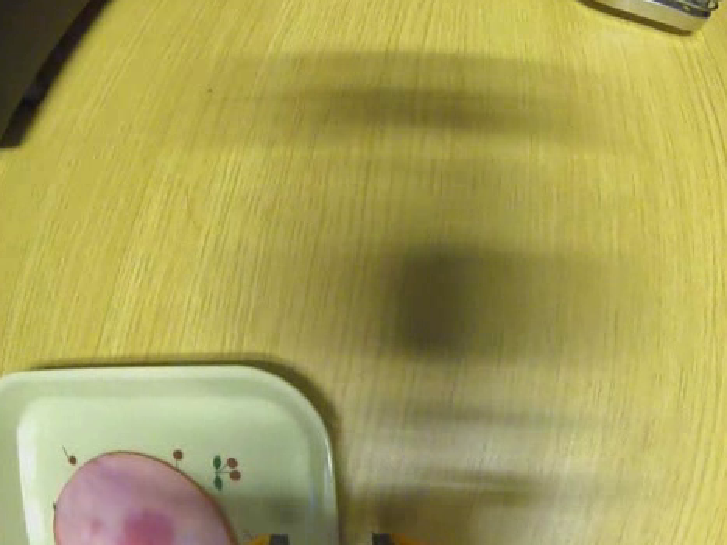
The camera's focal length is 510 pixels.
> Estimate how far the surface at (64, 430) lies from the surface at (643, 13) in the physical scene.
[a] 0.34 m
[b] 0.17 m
[a] 0.34 m
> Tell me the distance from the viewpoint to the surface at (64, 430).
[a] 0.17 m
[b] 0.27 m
[a] 0.17 m
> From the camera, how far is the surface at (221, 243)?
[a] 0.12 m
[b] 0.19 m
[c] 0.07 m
[b] 0.19 m
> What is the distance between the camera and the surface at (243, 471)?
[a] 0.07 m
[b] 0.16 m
[b] 0.16 m
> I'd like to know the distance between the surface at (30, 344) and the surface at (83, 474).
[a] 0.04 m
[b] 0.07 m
[b] 0.07 m
